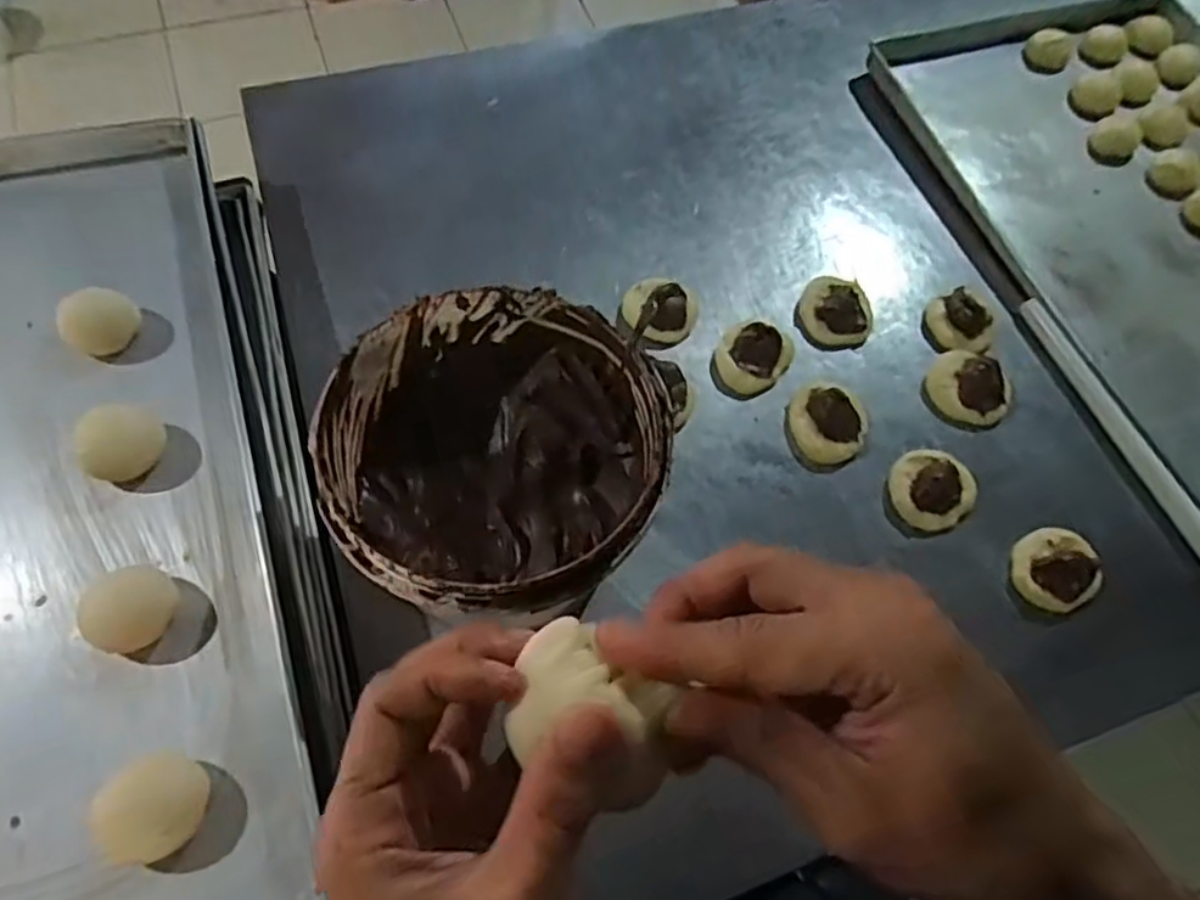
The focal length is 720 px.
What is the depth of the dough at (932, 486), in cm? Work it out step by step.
Endpoints: (886, 491), (978, 491)
True size ≈ 8.0 cm
Size in the image = 978 - 886 = 92 px
Distance = focal length · true size / size in the image = 720 · 8.0 / 92 = 62.6 cm
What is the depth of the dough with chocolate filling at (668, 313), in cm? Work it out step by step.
Endpoints: (619, 310), (698, 310)
True size ≈ 7.6 cm
Size in the image = 698 - 619 = 79 px
Distance = focal length · true size / size in the image = 720 · 7.6 / 79 = 69.3 cm
